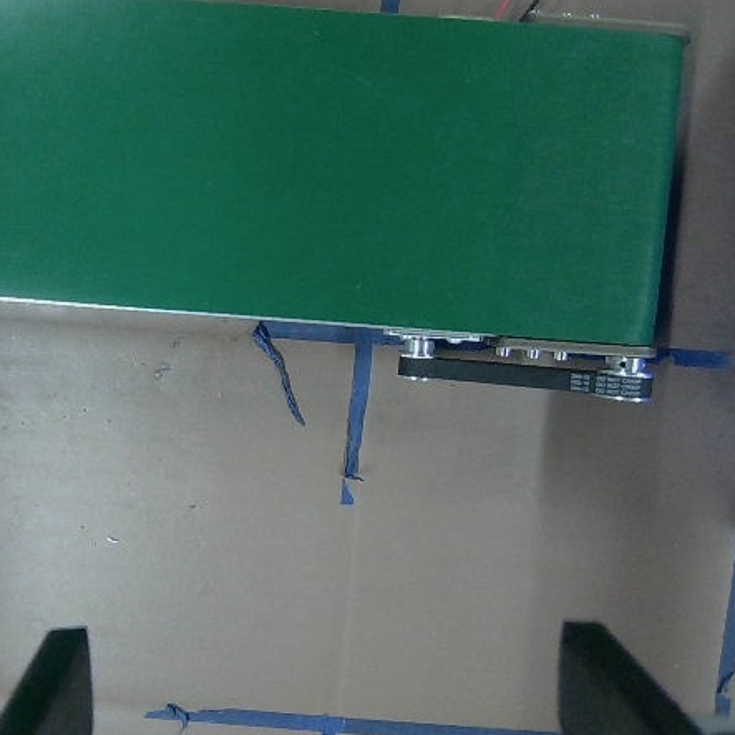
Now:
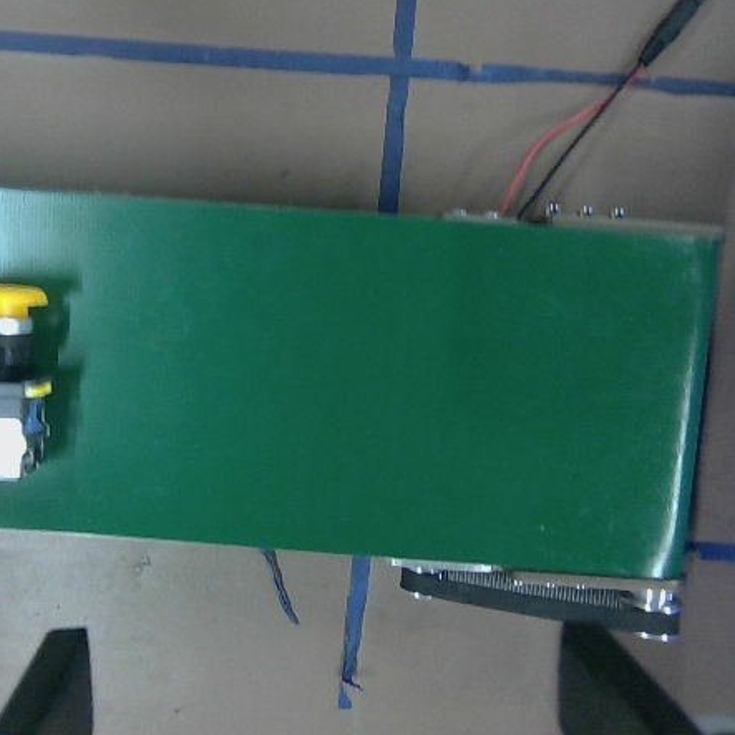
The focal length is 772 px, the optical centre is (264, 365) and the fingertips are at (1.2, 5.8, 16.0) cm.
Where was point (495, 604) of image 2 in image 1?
[484, 379]
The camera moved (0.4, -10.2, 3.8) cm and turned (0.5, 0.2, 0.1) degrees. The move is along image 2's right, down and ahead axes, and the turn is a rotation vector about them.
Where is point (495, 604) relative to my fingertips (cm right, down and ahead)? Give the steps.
In image 1: (484, 379)
Lens distortion: small
With the camera's turn undone = (484, 379) rotated by (-0.5, -0.2, -0.1) degrees = (481, 385)
Disparity in y = 385 - 604 = -219 px
Pixels from centre = 385 - 365 = 20 px
Depth = (focal length * move down - pixels from centre * move ahead) / disparity = (772 * (-10.2) - 20 * 3.8) / (-219) = (-7874.4 - 76) / (-219) = -7950.4 / (-219) = 36.3 cm
Right of the camera = (x - centre x) * depth / focal length = (495 - 264) * 36.3 / 772 = 10.9 cm
Down from the camera = (y - centre y) * depth / focal length = (604 - 365) * 36.3 / 772 = 11.2 cm
From the fingertips = (right, down, depth) - fingertips = (10.9, 11.2, 36.3) - (1.2, 5.8, 16.0) = (9.7, 5.4, 20.3) cm
Is that point where the fingertips would close? no
